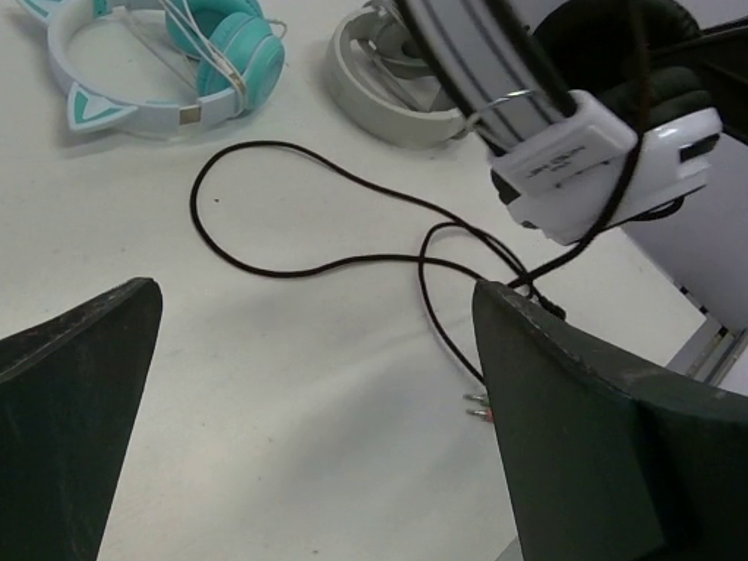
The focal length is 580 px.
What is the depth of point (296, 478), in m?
0.336
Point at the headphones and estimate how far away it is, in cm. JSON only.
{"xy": [217, 24], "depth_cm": 52.2}
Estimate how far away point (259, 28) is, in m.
0.491
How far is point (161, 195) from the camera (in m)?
0.431
